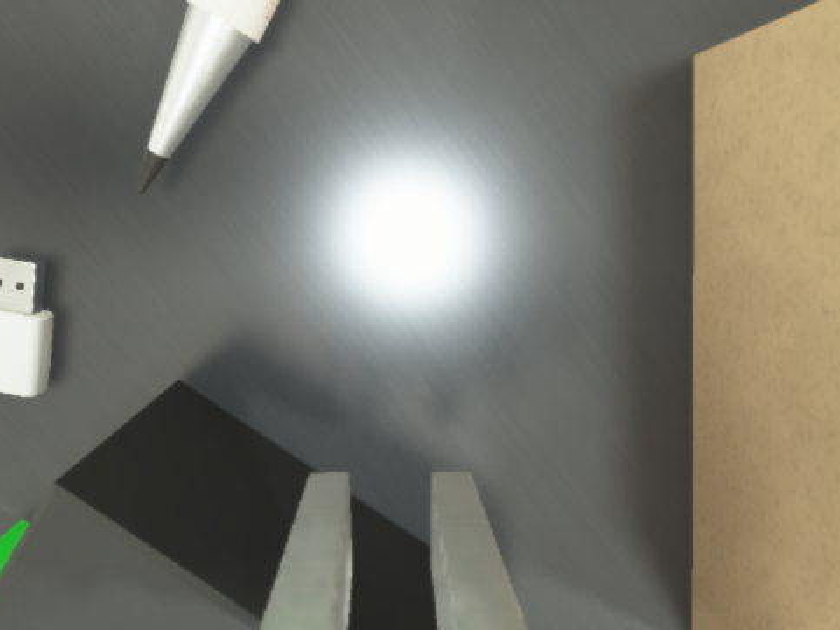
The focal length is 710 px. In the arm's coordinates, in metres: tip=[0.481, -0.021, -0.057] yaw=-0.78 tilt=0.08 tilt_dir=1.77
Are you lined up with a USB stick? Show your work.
USB stick: at (11, 329)
Spot straight below the gripper: (400, 441)
Error right in the image ≈ -0.088 m
Error up in the image ≈ 0.029 m
Image right, in the arm's axes = (cos(yaw), sin(yaw)) = (cos(-0.78), sin(-0.78)) = (0.711, -0.703)
Image up, in the arm's axes = (-sin(yaw), cos(yaw)) = (0.703, 0.711)
Move = error right × image right + error up × image up = -0.088 × (0.711, -0.703) + 0.029 × (0.703, 0.711) = (-0.042, 0.082) m
New position = tip + move = (0.481, -0.021) + (-0.042, 0.082) = (0.439, 0.061) m
Length of the move = √((-0.042)² + 0.082²) = 0.092 m
Lined up (within 0.02 m)? 0.092 ≥ 0.02, so no
